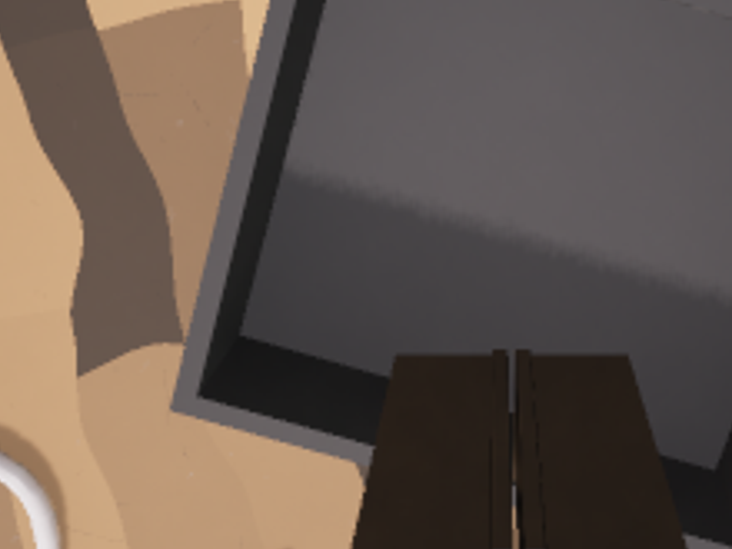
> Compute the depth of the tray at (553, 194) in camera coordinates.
24.7cm.
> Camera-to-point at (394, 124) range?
24.7cm.
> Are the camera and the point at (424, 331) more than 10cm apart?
Yes.
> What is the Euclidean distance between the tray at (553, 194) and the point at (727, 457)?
9.2cm.
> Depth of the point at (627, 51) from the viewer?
23.1cm.
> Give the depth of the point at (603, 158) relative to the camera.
24.1cm.
